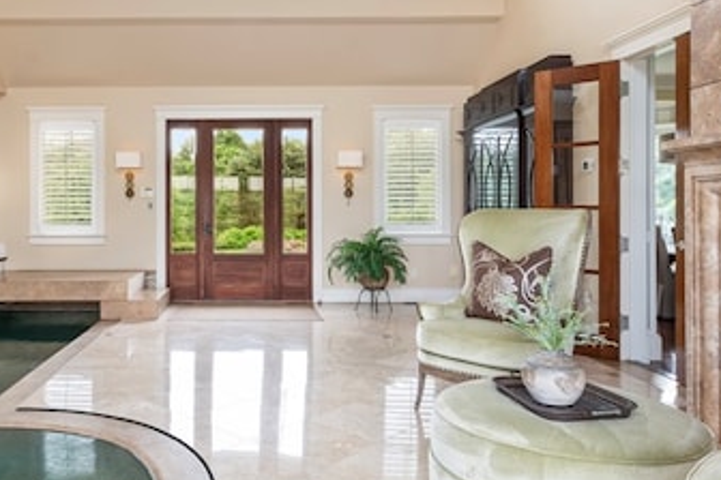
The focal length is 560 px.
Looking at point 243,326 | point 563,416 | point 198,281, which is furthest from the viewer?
point 198,281

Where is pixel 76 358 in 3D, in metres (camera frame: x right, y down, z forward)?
(-2.19, 0.92, 3.96)

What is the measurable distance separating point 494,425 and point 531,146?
3588 millimetres

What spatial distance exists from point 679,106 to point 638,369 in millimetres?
1816

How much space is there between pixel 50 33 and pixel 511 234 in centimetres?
529

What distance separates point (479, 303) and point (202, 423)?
1.74m

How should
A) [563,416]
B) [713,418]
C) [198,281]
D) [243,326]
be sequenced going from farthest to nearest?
[198,281] > [243,326] > [713,418] > [563,416]

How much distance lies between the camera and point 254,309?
6.42 meters

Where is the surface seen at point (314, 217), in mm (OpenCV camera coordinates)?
(-640, -291, 6951)

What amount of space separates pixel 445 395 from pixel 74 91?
6.02 meters

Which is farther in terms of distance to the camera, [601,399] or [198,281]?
[198,281]

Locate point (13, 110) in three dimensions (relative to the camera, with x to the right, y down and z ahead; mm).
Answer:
(-4327, -1622, 6129)

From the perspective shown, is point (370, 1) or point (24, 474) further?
point (370, 1)

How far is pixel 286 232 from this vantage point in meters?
6.96

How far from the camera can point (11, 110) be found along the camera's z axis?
20.1 feet

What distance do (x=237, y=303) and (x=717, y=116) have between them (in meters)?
5.22

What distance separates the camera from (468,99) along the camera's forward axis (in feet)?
22.1

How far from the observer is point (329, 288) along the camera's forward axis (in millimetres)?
7036

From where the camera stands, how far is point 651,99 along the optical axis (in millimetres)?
4597

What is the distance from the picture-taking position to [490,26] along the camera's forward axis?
6493mm

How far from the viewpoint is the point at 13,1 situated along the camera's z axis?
17.4ft

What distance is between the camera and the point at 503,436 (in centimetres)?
200

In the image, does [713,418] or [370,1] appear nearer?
[713,418]
